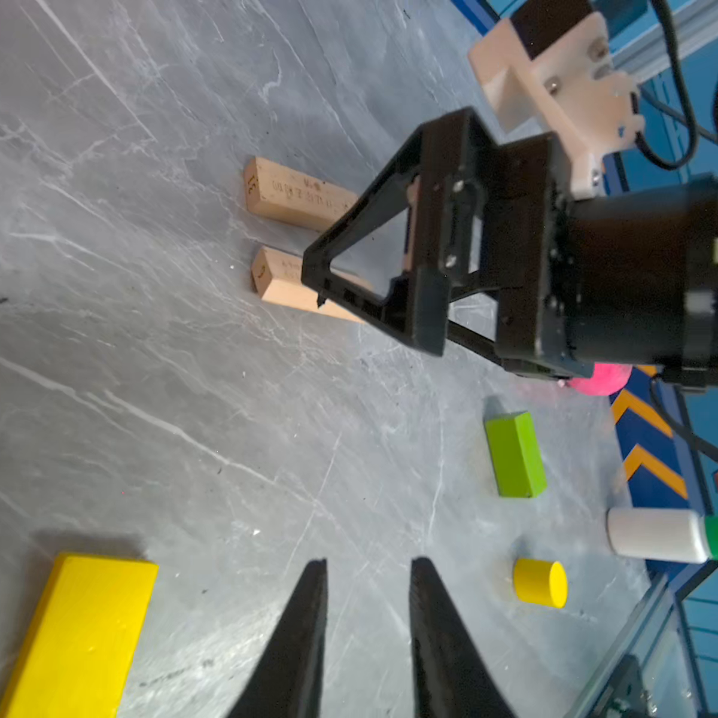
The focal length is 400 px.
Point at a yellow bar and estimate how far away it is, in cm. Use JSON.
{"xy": [75, 659], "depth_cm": 12.6}
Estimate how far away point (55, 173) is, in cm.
16.2
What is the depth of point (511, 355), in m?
0.12
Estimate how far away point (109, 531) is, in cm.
15.1
